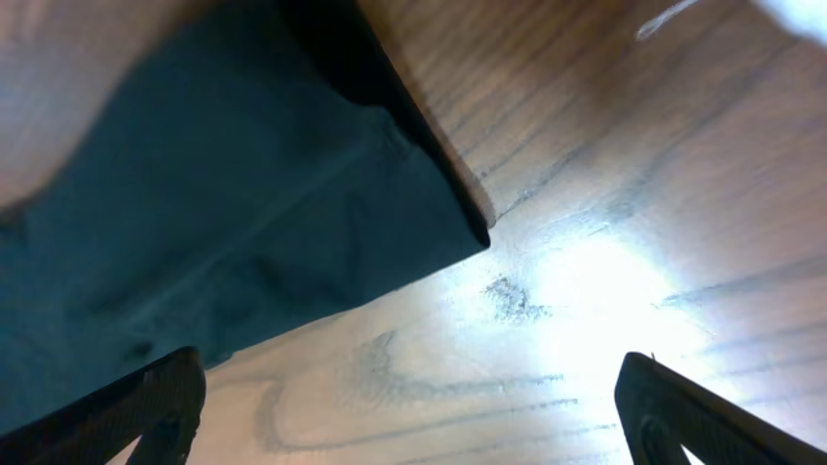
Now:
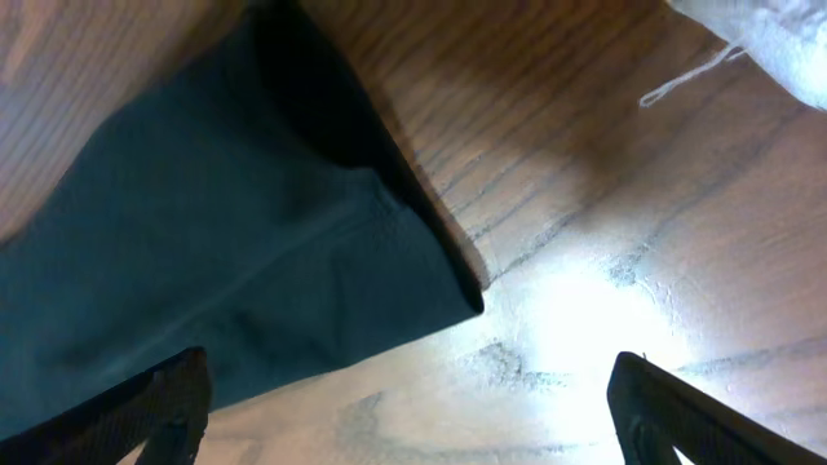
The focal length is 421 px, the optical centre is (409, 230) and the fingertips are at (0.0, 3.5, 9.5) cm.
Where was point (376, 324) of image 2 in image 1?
[389, 263]
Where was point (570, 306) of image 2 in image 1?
[571, 241]
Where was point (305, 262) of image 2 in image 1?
[320, 205]
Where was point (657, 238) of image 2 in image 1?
[654, 171]
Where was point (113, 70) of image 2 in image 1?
[131, 25]
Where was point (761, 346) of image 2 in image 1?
[749, 273]
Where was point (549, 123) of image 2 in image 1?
[553, 61]
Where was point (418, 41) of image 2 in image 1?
out of view
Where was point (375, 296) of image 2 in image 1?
[387, 236]
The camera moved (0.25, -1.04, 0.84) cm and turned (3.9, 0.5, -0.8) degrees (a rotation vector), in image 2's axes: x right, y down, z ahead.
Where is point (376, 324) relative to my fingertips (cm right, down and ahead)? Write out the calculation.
In image 1: (389, 263)
Lens distortion: small
Corrected for the turn = (389, 263) rotated by (-3.9, -0.5, 0.8) degrees = (384, 292)
Shift in y = 292 − 324 = -32 px
Pixels from centre = 292 − 230 = 62 px
Depth = (focal length × move down − pixels from centre × move ahead) / shift = (421 × (-1.04) − 62 × 0.84) / (-32) = (-437.84 − 52.08) / (-32) = -489.92 / (-32) = 15.3 cm
Right of the camera = (x − centre x) × depth / focal length = (376 − 409) × 15.3 / 421 = -1.2 cm
Down from the camera = (y − centre y) × depth / focal length = (324 − 230) × 15.3 / 421 = 3.4 cm
Offset = (right, down, depth) − fingertips = (-1.2, 3.4, 15.3) − (0.0, 3.5, 9.5) = (-1.2, -0.1, 5.8) cm
Between the fingers? no
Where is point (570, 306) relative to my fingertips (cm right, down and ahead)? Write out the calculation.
In image 1: (571, 241)
Lens distortion: small
Corrected for the turn = (571, 241) rotated by (-3.9, -0.5, 0.8) degrees = (567, 272)
Shift in y = 272 − 306 = -34 px
Pixels from centre = 272 − 230 = 42 px
Depth = (focal length × move down − pixels from centre × move ahead) / shift = (421 × (-1.04) − 42 × 0.84) / (-34) = (-437.84 − 35.28) / (-34) = -473.12 / (-34) = 13.9 cm
Right of the camera = (x − centre x) × depth / focal length = (570 − 409) × 13.9 / 421 = 5.3 cm
Down from the camera = (y − centre y) × depth / focal length = (306 − 230) × 13.9 / 421 = 2.5 cm
Offset = (right, down, depth) − fingertips = (5.3, 2.5, 13.9) − (0.0, 3.5, 9.5) = (5.3, -1.0, 4.4) cm
Between the fingers? no
